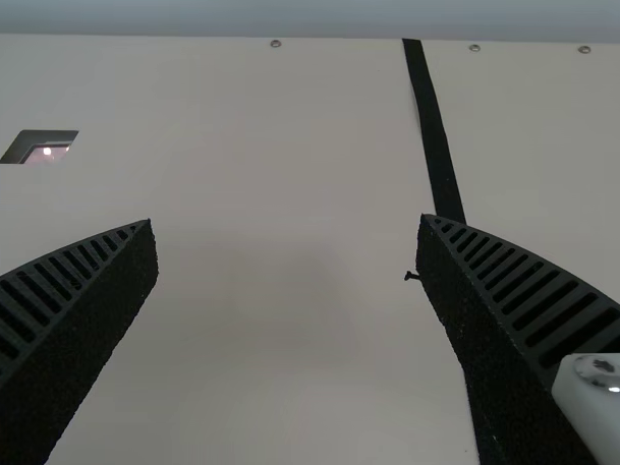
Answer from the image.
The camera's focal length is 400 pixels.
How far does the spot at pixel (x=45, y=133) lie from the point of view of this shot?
16.6 inches

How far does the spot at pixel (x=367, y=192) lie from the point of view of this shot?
14.3 inches

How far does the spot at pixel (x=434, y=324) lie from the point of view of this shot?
11.3 inches

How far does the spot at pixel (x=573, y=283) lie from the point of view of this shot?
3.1 inches

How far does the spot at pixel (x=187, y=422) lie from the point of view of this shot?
9.9 inches

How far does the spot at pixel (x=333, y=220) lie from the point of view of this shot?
13.6 inches

